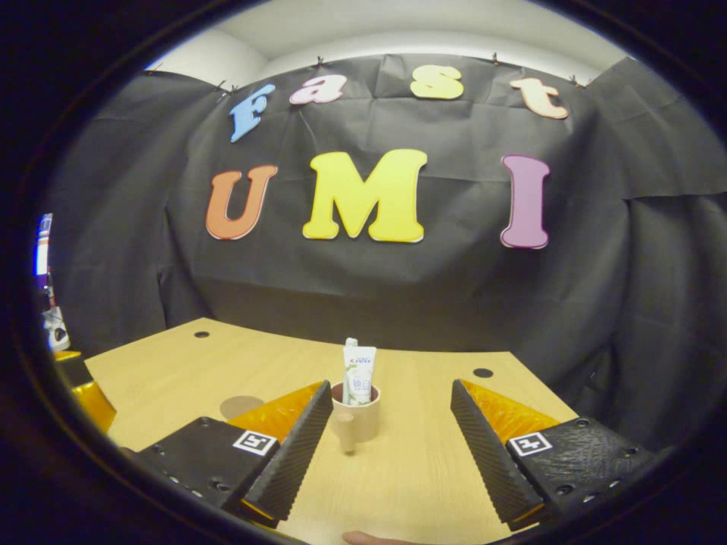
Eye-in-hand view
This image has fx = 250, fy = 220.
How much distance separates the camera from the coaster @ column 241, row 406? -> 33.1cm
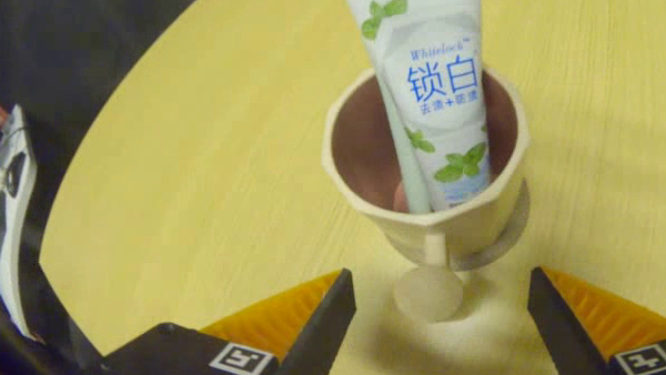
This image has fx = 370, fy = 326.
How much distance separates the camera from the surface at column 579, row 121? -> 19.4cm
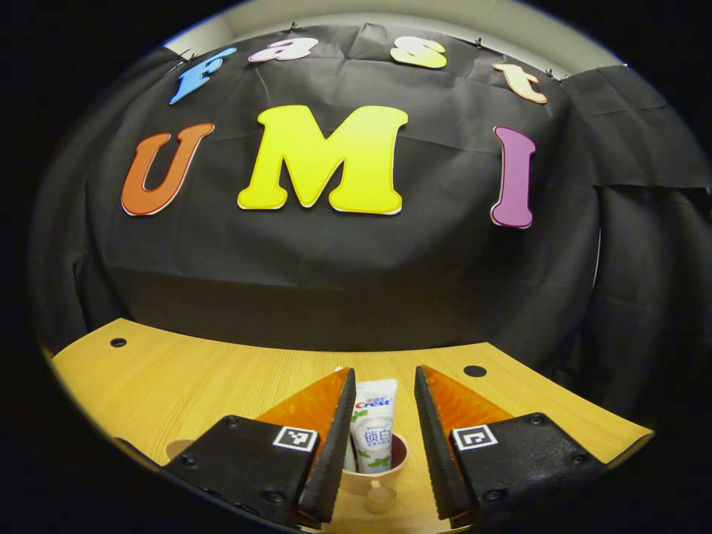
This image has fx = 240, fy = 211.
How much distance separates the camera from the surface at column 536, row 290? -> 50.8cm
